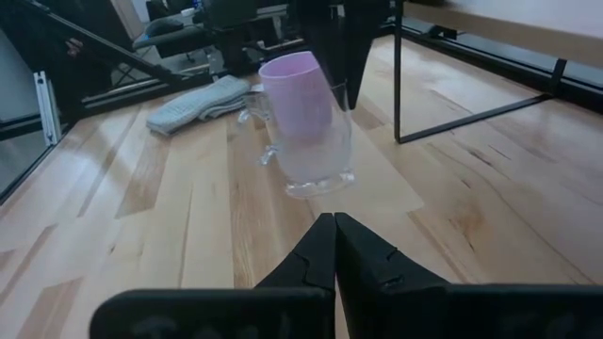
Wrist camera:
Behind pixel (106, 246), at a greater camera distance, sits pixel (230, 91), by 23.8 cm.
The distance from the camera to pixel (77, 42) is 59.2 cm.
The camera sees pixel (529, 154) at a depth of 29.2 cm.
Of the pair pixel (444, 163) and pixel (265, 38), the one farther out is pixel (265, 38).
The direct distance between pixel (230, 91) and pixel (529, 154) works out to 44.8 cm.
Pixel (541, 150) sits 29.3 cm from the camera.
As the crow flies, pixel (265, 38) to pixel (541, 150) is 65.6 cm.
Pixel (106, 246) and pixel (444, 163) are 35.1 cm apart.
